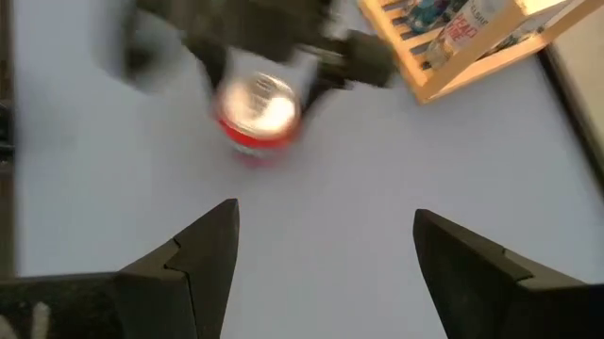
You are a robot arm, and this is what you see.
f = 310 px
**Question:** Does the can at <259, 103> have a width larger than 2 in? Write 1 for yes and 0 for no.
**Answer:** 1

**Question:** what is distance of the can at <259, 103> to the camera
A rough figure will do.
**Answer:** 0.25 m

